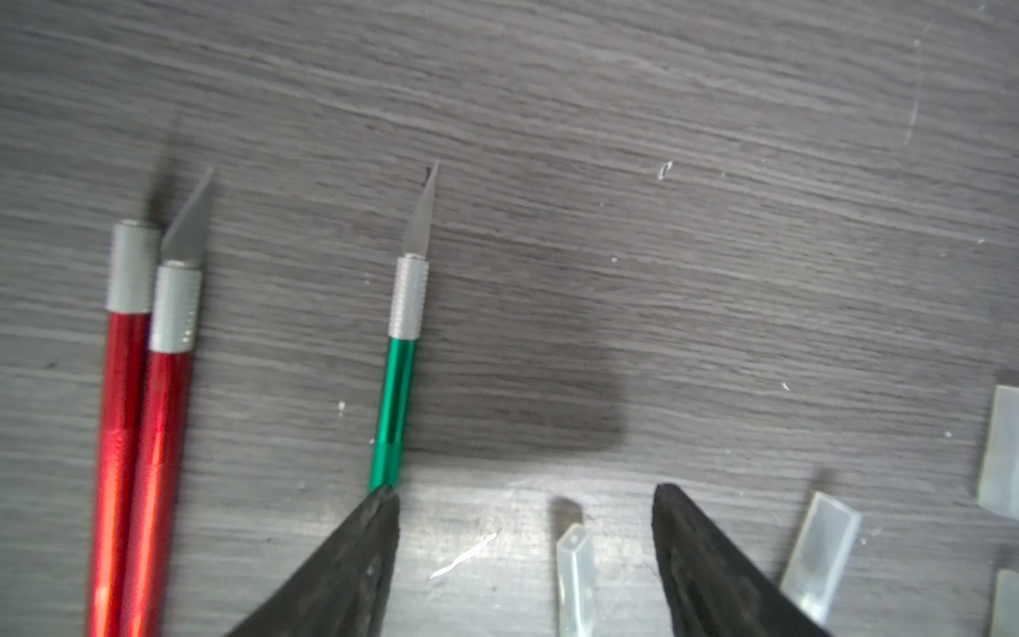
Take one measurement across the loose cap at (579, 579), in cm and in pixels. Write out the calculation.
Actual size ≈ 1.1 cm
Edges: (556, 580), (595, 579)
Apparent size = √((595 − 556)² + (580 − 579)²) = 39 px
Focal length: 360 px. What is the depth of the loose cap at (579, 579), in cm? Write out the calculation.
Depth = focal length × actual size ÷ apparent size = 360 × 1.1 ÷ 39 = 10.2 cm
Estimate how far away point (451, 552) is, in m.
0.105
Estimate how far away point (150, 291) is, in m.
0.089
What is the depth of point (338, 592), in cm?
6.8
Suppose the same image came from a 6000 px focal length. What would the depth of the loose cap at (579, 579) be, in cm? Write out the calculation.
Depth = focal length × actual size ÷ apparent size = 6000 × 1.1 ÷ 39 = 169.2 cm
